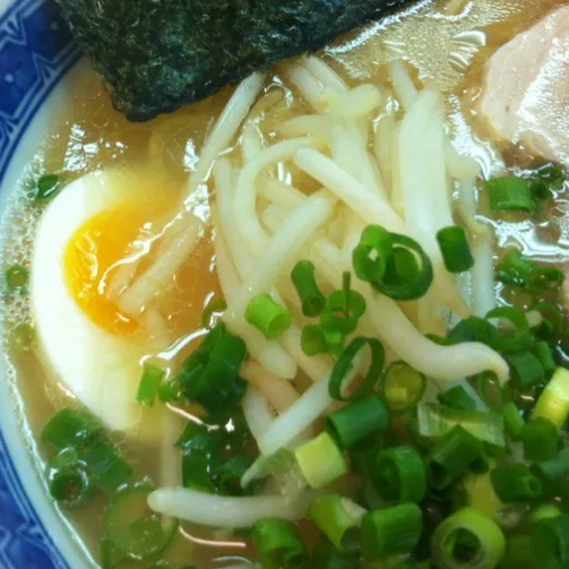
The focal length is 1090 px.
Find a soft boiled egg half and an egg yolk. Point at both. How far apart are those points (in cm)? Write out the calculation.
Soft boiled egg half: pixel (82, 289), depth ≈ 22.2 cm
Egg yolk: pixel (98, 263), depth ≈ 22.6 cm
Gap across the image ≈ 0.6 cm
Depth gap = 22.6 - 22.2 = 0.4 cm
Total distance = sqrt(gap across the image^2 + depth gap^2) = sqrt(0.6^2 + 0.4^2) = 0.7 cm
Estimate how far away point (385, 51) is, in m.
0.256
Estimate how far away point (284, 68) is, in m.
0.250
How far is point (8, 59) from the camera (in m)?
0.217
